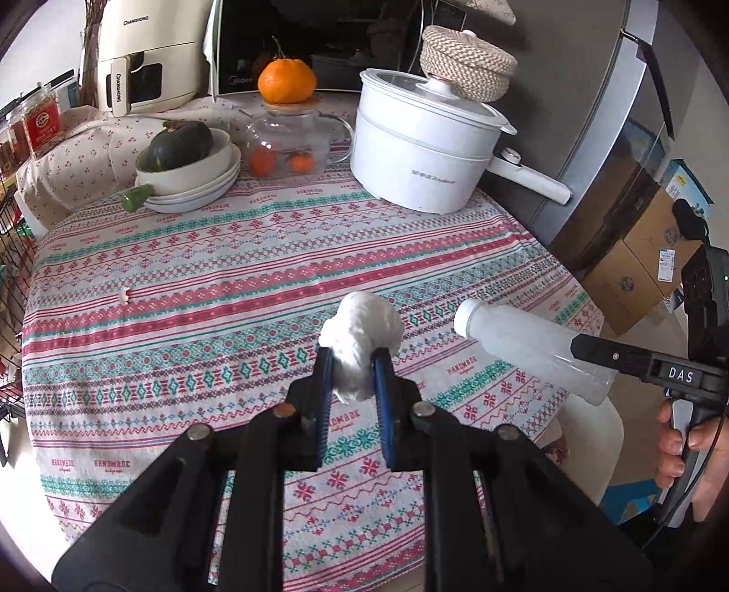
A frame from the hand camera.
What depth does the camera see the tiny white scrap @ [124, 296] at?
23.8 cm

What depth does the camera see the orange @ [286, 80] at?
28.5 cm

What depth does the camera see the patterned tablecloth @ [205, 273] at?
28.2 cm

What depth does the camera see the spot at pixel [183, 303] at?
25.4 cm

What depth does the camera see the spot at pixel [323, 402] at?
8.3 cm

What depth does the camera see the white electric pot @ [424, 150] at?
31.9 cm

